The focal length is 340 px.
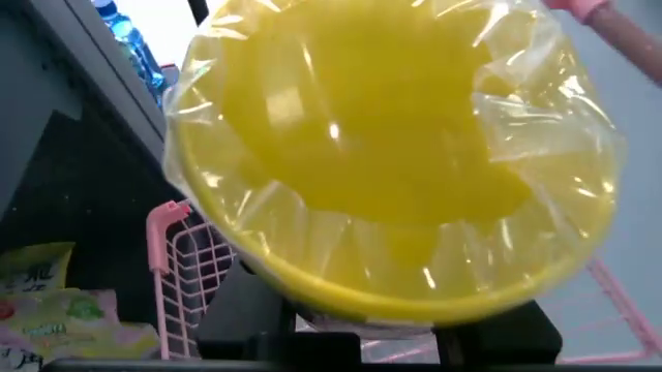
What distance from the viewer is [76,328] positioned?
1.290 feet

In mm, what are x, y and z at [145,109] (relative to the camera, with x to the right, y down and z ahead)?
(-243, -106, 459)

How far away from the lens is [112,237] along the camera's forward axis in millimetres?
611

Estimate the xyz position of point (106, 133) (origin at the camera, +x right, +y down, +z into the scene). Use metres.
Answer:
(-0.269, -0.066, 0.417)

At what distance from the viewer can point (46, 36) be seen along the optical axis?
0.972 feet

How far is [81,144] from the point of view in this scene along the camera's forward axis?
42.0 cm

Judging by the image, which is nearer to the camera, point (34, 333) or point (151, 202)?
point (34, 333)

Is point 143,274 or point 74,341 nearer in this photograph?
point 74,341

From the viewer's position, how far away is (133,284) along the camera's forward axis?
584 mm

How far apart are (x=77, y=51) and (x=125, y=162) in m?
0.182

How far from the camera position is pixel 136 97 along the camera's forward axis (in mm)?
434

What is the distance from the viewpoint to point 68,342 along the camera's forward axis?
1.340 ft

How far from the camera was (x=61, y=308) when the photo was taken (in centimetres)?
38.7

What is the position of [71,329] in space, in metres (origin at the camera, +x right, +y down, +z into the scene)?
(-0.293, 0.163, 0.394)

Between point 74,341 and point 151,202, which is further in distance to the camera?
point 151,202

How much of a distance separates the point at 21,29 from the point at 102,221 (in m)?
0.360

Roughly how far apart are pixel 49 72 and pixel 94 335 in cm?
29.1

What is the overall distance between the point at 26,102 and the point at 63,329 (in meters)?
0.267

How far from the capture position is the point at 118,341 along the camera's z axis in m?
0.412

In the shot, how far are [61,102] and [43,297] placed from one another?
22.8cm

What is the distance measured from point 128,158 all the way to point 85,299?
0.603ft
